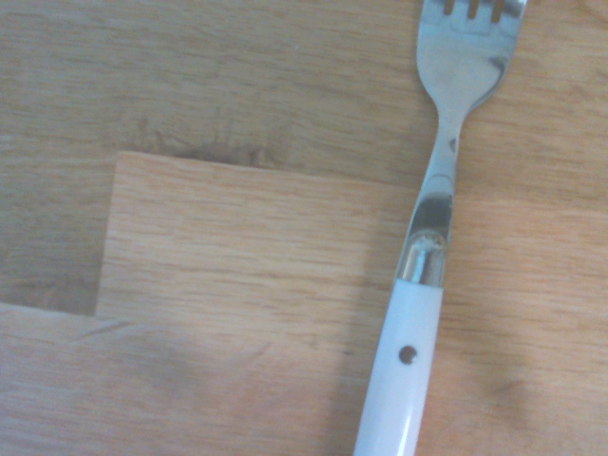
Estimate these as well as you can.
> Tell me how far into the scene the spot at (419, 218) sits, measured from the camera.
[a] 73 mm [b] 158 mm [c] 345 mm [d] 750 mm
[b] 158 mm
> depth from camera for the fork at (422, 284)
[a] 240 mm [b] 154 mm
[b] 154 mm
> What depth would a depth sensor at the camera report for the spot at (418, 200)?
[a] 348 mm [b] 161 mm [c] 753 mm [d] 1629 mm
[b] 161 mm
> i need the depth for the spot at (560, 259)
[a] 164 mm [b] 76 mm [c] 354 mm
[a] 164 mm
> Can you tell how far the spot at (133, 434) is from the camera?
[a] 341 mm [b] 172 mm
[b] 172 mm
> Along the viewing direction, how far away is the spot at (481, 32)?
[a] 99 mm [b] 265 mm [c] 162 mm
[c] 162 mm
> What is the depth value of the spot at (318, 47)?
[a] 169 mm [b] 109 mm
[a] 169 mm
